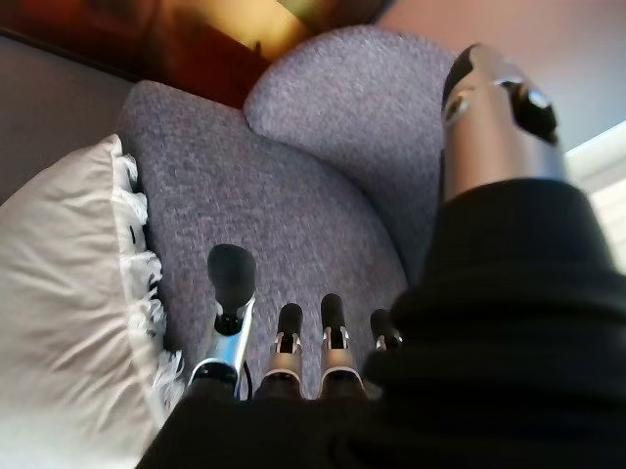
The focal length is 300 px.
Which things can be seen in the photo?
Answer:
Robotic hand, fringed pillow, grey upholstered seat, picture or panel
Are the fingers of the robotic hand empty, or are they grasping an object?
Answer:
Empty
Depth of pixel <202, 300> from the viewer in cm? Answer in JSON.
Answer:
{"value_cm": 37.5}
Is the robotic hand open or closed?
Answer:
Open
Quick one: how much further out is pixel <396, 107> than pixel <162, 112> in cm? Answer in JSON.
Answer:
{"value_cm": 20.1}
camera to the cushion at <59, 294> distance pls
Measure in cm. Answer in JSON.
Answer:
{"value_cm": 32.3}
